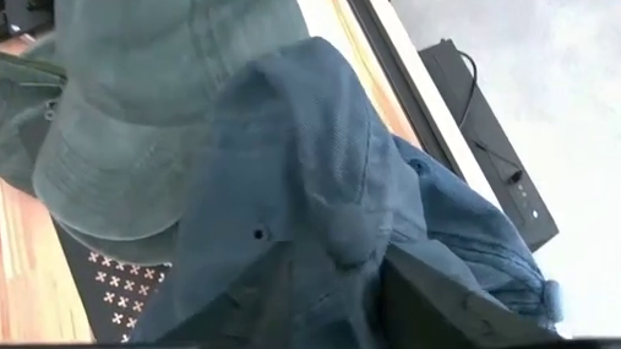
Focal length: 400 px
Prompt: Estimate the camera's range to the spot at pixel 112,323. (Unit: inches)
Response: 10.3 inches

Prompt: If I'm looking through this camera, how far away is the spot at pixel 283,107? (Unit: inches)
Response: 4.7 inches

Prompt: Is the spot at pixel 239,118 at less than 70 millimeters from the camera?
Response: no

